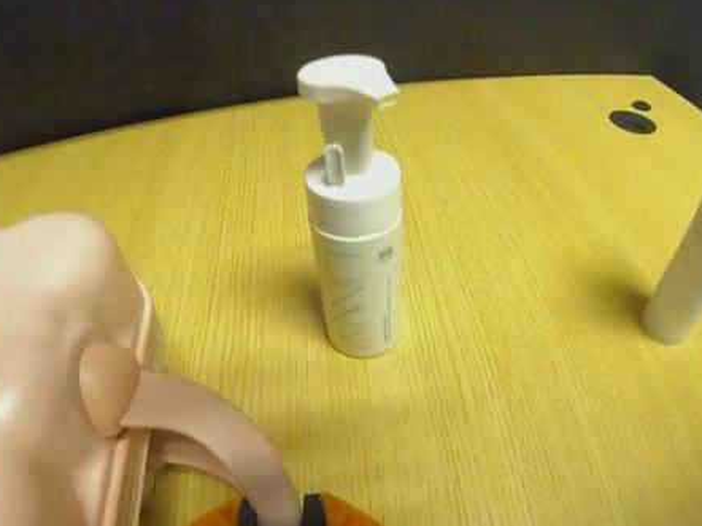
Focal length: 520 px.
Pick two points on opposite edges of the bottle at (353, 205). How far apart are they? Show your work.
Real size ~ 4.1 cm
Endpoints: (308, 209), (400, 202)
Apparent size = sqrt((400 - 308)**2 + (209 - 202)**2) = 92 px
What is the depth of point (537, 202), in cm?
37.8
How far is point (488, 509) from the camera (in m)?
0.213
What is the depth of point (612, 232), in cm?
34.0
